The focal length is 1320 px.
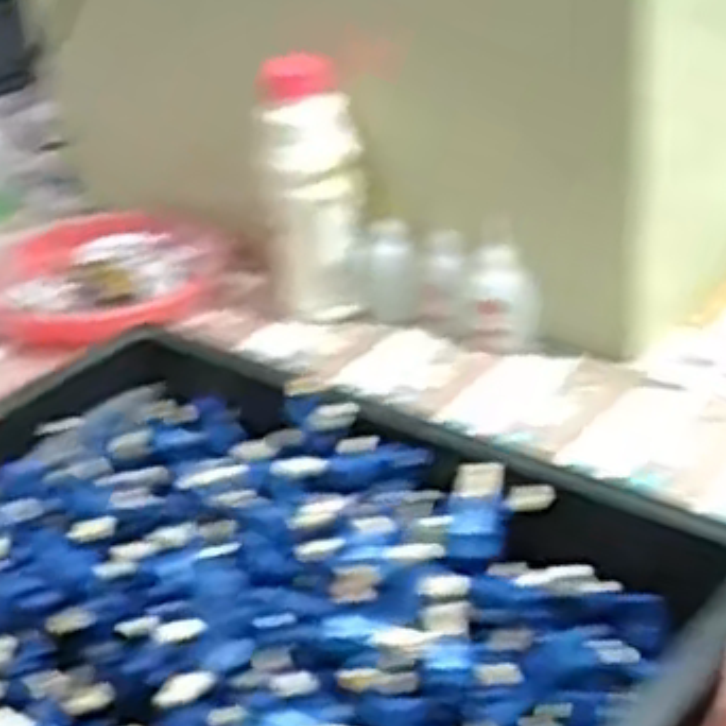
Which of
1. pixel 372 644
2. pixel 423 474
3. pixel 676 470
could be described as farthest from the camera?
pixel 676 470

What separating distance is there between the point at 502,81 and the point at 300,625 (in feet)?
1.51

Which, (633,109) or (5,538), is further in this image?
(633,109)

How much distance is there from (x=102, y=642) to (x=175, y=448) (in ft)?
0.56

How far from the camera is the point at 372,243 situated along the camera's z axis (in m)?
0.98

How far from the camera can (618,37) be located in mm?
848

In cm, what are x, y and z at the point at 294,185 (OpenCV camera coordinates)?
(-4.9, -12.4, 93.8)

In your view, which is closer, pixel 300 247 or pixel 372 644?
pixel 372 644

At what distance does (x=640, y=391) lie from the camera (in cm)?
87.2

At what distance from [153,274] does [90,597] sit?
451 mm

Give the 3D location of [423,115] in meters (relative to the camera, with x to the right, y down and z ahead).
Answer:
(0.042, -0.172, 0.942)

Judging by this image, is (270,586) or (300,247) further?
(300,247)

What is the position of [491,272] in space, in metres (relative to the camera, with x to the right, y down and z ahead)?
(0.088, -0.062, 0.920)

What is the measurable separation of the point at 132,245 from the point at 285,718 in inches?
24.14

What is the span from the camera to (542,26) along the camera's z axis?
0.89 m

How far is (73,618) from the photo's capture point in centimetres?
62.3

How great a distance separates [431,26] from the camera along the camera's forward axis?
920 mm

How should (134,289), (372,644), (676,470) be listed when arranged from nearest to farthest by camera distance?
(372,644)
(676,470)
(134,289)

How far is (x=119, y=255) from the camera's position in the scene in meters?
1.08

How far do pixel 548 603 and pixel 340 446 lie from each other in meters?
0.15

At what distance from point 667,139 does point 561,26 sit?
0.10 m

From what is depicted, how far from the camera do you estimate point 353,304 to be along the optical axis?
39.21 inches

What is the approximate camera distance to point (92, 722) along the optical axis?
59.7 cm
